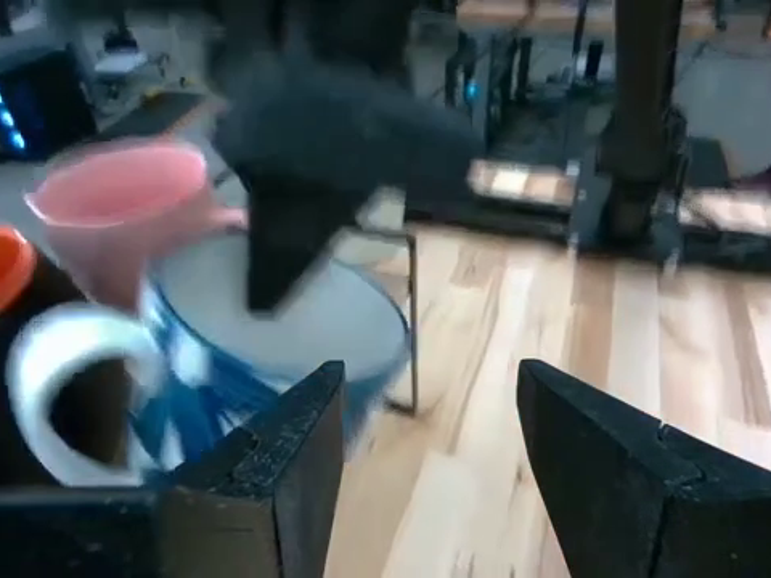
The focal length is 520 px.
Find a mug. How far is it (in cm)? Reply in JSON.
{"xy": [217, 358], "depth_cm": 14.1}
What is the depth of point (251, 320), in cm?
20.8
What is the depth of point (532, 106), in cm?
301.8
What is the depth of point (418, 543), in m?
0.38
